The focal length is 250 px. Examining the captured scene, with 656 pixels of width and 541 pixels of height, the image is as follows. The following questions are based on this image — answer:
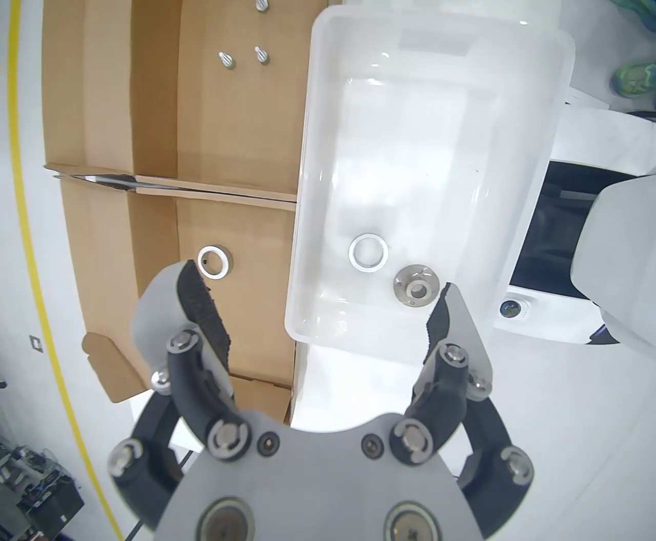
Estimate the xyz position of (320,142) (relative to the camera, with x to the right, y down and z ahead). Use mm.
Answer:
(1, -125, 233)

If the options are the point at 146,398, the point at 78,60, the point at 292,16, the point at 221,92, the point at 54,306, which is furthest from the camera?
the point at 54,306

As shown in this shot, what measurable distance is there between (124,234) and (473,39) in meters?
0.430

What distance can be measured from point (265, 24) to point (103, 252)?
0.390 meters

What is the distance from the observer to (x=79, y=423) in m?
1.835

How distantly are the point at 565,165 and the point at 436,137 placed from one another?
498 millimetres

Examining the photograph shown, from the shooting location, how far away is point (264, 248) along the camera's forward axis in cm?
34.2

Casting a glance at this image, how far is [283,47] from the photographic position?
0.267 metres

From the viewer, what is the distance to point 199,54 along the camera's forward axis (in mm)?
285

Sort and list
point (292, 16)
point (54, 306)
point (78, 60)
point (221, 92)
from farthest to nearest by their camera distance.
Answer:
point (54, 306)
point (78, 60)
point (221, 92)
point (292, 16)

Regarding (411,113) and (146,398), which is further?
(146,398)

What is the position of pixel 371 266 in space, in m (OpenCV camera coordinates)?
(0.067, -0.009, 0.314)

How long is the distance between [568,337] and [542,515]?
1.393 metres

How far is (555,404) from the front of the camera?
37.58 inches

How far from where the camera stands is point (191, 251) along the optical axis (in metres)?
0.367

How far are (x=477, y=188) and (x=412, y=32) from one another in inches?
6.51

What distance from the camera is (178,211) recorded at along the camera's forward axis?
0.353m

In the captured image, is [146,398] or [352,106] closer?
[352,106]

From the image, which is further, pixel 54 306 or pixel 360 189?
pixel 54 306

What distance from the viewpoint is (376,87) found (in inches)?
10.44

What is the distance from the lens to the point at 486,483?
0.190 feet

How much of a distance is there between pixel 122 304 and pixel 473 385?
472 mm

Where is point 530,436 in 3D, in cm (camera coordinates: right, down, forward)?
(94.5, 73.2, 101.1)
